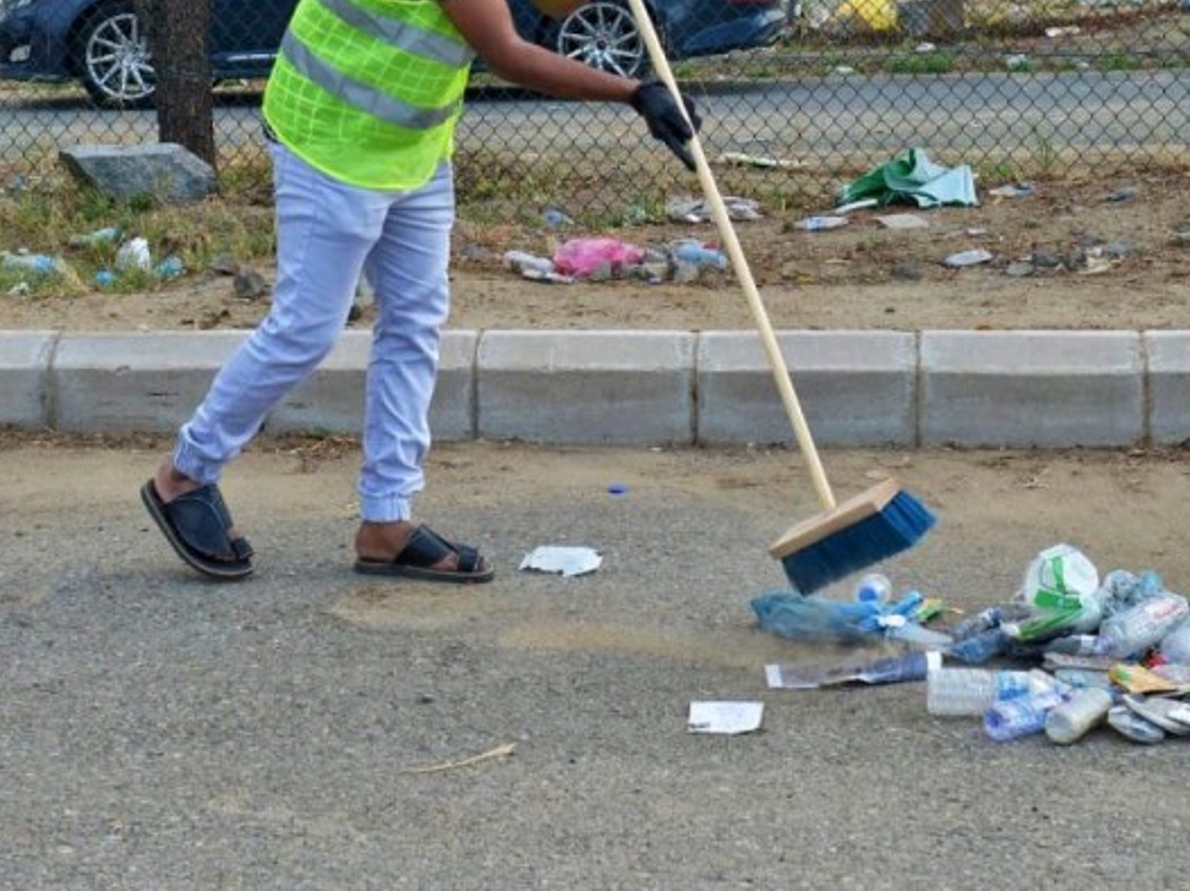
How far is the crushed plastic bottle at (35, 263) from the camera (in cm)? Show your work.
Endpoints: (0, 259), (61, 267)
Physical size: about 21.0 cm
Size in pixels = sqrt((61 - 0)^2 + (267 - 259)^2) = 62 px
Focal length: about 2380 px
Depth = focal length * physical size / size in pixels = 2380 * 21.0 / 62 = 806.1 cm
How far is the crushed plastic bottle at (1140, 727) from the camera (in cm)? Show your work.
Endpoints: (1110, 708), (1162, 743)
Physical size: about 11.3 cm
Size in pixels = sqrt((1162 - 1110)^2 + (743 - 708)^2) = 63 px
Depth = focal length * physical size / size in pixels = 2380 * 11.3 / 63 = 426.9 cm
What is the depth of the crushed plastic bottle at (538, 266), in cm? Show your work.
Endpoints: (503, 260), (574, 278)
Physical size: about 24.4 cm
Size in pixels = sqrt((574 - 503)^2 + (278 - 260)^2) = 73 px
Depth = focal length * physical size / size in pixels = 2380 * 24.4 / 73 = 795.5 cm
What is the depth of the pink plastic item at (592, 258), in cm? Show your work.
Endpoints: (552, 259), (643, 256)
Physical size: about 30.4 cm
Size in pixels = sqrt((643 - 552)^2 + (259 - 256)^2) = 91 px
Depth = focal length * physical size / size in pixels = 2380 * 30.4 / 91 = 795.1 cm
